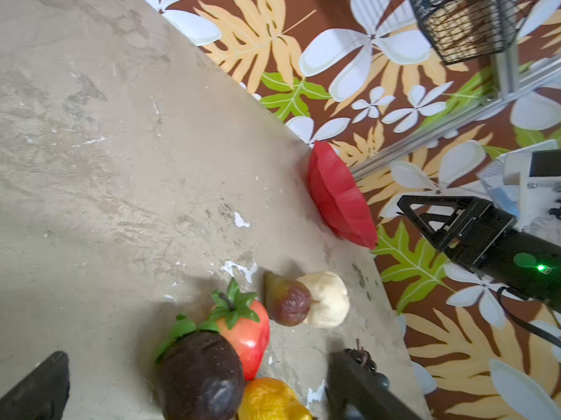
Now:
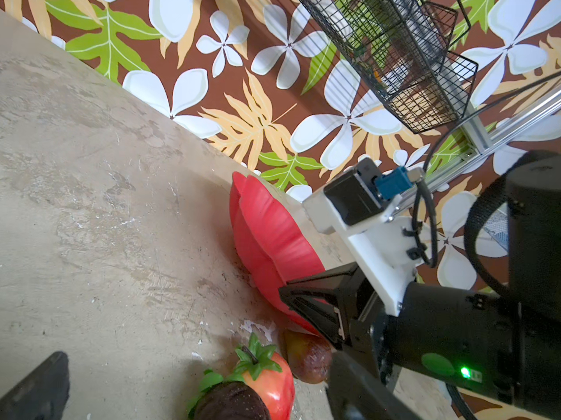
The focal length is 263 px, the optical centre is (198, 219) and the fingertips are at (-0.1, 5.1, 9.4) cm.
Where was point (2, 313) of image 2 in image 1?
out of view
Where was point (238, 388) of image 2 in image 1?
[210, 340]
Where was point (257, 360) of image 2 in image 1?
[234, 307]
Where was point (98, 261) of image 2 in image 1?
[53, 187]
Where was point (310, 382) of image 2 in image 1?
[286, 324]
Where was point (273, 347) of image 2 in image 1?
[253, 294]
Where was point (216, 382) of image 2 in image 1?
[187, 331]
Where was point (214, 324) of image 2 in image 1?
[192, 264]
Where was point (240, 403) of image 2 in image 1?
[211, 357]
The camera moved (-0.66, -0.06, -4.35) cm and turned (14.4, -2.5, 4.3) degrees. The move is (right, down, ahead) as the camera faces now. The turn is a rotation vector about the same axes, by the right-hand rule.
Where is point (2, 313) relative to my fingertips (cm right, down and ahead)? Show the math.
Match in image 1: out of view, so can't triangulate
Estimated depth ≈ 17.9 cm
Right of the camera ≈ -13.4 cm
Down from the camera ≈ 6.0 cm
From the fingertips = (right, down, depth) - fingertips = (-13.4, 6.0, 17.9) - (-0.1, 5.1, 9.4) = (-13.3, 0.9, 8.5) cm
Between the fingers? no
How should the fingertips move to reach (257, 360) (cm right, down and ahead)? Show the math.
Match in image 1: (234, 307)
Lens distortion: small, but non-square pixels can throw off triangulation
Estimated depth ≈ 23.8 cm
Right of the camera ≈ 5.3 cm
Down from the camera ≈ 11.9 cm
From the fingertips = (right, down, depth) - fingertips = (5.3, 11.9, 23.8) - (-0.1, 5.1, 9.4) = (5.4, 6.8, 14.4) cm
Between the fingers? no
